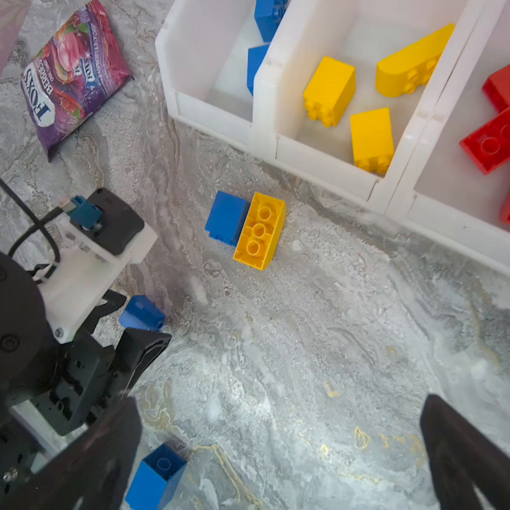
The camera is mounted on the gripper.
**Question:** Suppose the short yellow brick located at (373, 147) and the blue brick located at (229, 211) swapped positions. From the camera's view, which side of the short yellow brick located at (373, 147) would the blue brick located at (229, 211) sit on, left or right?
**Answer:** Right.

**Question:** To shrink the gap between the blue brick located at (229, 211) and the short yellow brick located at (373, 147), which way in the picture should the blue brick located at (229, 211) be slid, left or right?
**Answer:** Right.

